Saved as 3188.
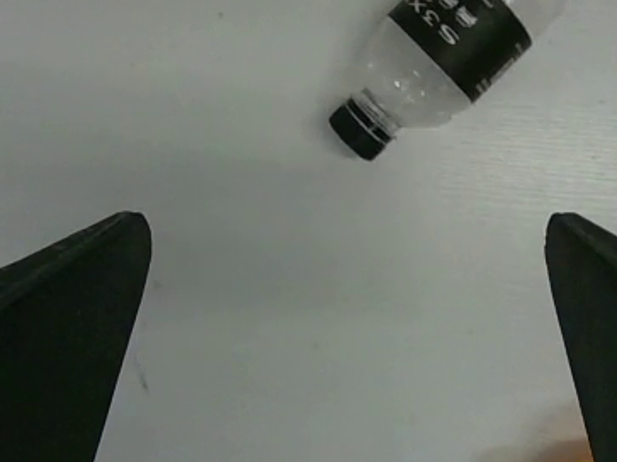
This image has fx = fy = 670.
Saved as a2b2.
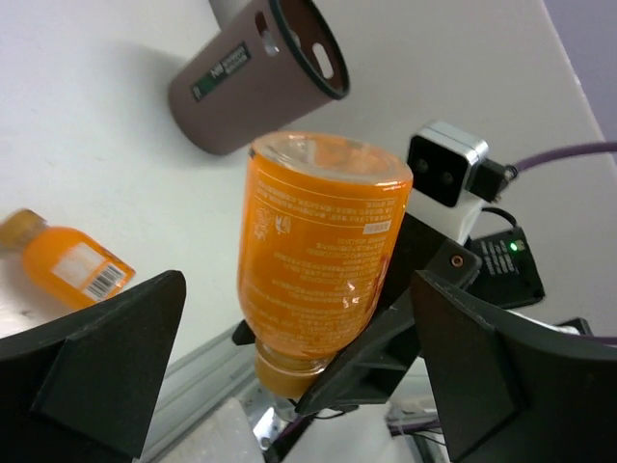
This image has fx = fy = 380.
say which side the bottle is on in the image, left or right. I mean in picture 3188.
right
